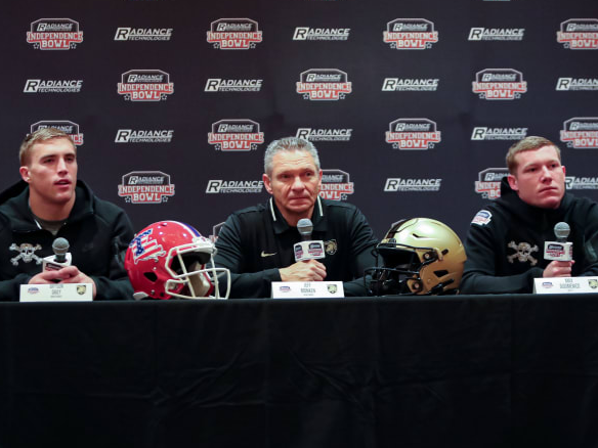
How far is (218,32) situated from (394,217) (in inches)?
80.4

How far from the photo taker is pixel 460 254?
2.85 metres

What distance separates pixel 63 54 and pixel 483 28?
132 inches

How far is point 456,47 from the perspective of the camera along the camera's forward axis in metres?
5.18

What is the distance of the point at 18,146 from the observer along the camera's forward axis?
496 centimetres

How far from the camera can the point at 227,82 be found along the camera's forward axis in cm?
511

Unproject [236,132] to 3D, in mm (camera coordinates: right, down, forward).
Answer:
(-498, -724, 5064)

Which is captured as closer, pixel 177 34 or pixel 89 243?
pixel 89 243

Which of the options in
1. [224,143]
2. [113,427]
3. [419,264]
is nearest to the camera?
[113,427]

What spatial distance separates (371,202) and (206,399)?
345cm

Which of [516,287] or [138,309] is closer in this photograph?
[138,309]

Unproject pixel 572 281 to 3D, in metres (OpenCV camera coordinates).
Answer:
(0.97, 0.20, 2.27)

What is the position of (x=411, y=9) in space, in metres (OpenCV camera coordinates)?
(0.90, -1.73, 5.19)

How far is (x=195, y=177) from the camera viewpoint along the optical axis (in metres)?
5.06

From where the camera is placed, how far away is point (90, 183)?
5024 mm

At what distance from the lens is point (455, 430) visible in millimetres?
1862

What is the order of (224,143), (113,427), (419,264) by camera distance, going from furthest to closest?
(224,143)
(419,264)
(113,427)

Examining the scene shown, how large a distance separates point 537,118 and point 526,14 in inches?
33.2

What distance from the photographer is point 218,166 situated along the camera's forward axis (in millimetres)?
5068

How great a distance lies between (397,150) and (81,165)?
2503 millimetres

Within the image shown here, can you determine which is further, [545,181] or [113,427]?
[545,181]

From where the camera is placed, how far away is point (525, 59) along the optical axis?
521cm

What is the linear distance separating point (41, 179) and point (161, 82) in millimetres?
2362
